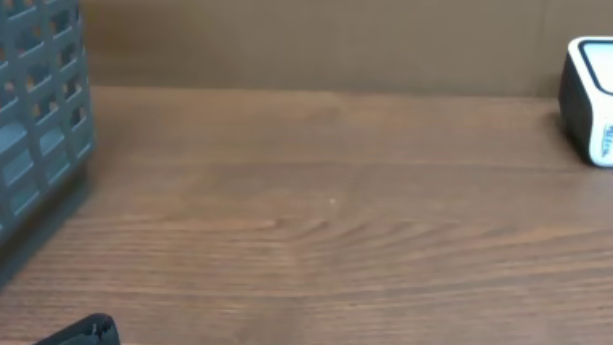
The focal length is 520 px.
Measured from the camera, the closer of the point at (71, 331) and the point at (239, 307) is the point at (71, 331).
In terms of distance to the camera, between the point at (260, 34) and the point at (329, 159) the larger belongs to the point at (260, 34).
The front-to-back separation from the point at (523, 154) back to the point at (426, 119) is 7 centimeters.
